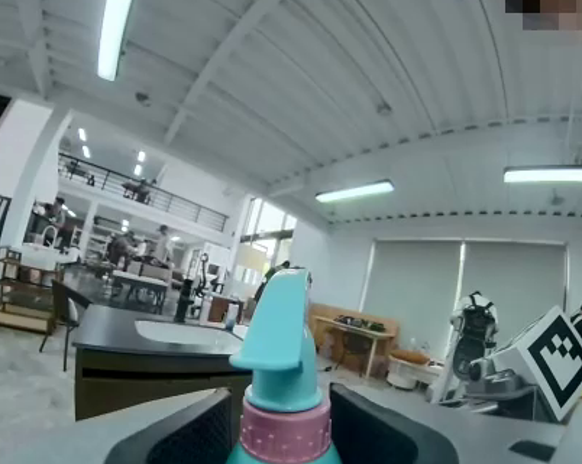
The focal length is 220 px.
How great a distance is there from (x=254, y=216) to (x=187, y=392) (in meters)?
5.481

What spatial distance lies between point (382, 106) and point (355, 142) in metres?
0.628

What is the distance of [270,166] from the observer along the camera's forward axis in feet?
11.523

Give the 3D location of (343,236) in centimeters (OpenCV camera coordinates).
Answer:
(120.2, 8.0, 498.7)

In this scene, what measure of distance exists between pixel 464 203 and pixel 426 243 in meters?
1.076

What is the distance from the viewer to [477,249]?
10.362 ft

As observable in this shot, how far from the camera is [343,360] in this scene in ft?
10.902

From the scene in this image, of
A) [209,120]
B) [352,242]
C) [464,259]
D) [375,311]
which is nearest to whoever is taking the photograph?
[209,120]

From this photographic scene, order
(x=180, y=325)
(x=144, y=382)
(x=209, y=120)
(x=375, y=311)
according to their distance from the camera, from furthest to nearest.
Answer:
(x=375, y=311) → (x=209, y=120) → (x=180, y=325) → (x=144, y=382)

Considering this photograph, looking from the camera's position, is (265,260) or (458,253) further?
(265,260)

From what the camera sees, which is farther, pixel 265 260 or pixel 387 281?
pixel 265 260

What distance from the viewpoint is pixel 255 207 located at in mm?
5927

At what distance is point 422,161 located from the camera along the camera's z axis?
2.504 meters

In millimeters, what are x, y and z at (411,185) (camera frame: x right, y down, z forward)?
(1735, -717, 3042)

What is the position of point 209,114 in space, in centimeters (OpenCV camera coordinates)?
(-96.5, -147.8, 253.4)

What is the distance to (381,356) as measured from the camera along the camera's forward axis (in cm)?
318.0

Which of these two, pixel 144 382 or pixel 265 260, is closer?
pixel 144 382

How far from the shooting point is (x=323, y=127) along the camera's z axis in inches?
97.59

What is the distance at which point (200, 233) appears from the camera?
5.504m

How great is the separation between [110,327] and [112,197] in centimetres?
690.5

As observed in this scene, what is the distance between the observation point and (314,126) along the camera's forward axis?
98.10 inches

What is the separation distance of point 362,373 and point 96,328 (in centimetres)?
367.4

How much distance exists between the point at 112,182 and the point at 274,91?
6071mm
